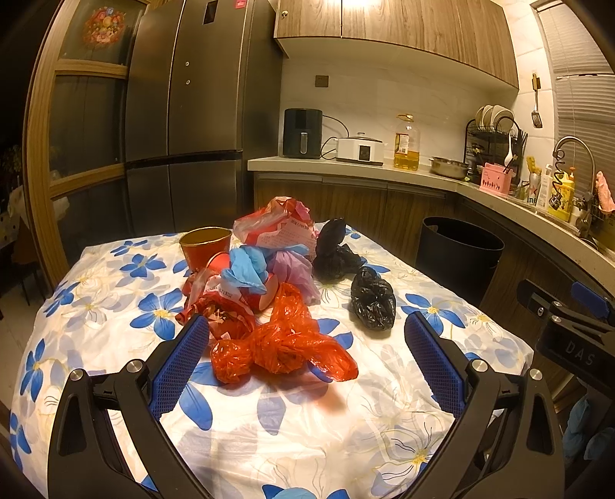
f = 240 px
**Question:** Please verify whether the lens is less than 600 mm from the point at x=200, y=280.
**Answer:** yep

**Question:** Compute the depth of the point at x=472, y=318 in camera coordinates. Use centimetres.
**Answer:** 31 cm from the camera.

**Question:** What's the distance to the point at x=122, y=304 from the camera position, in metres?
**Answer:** Depth: 0.27 m.

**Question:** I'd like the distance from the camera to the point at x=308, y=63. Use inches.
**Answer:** Somewhere near 48 in.

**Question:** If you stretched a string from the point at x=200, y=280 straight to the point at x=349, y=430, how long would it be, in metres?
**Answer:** Estimated: 0.22 m.

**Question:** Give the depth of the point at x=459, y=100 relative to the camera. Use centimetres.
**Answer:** I'd estimate 115 cm.

